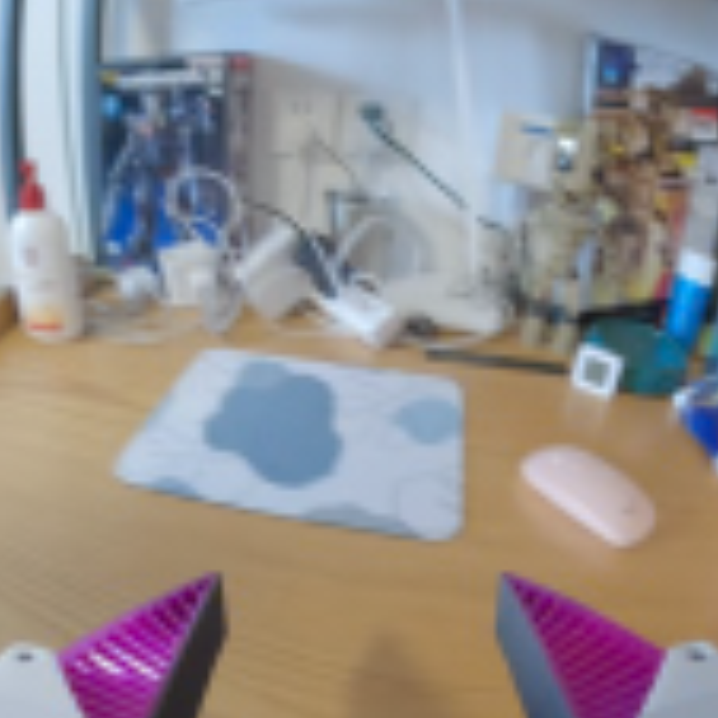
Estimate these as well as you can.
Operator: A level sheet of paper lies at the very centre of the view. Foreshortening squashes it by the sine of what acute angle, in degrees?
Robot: approximately 29 degrees
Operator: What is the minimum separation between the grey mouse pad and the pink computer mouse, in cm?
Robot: approximately 5 centimeters
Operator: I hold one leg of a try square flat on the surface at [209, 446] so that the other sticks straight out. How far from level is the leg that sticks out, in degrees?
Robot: approximately 89 degrees
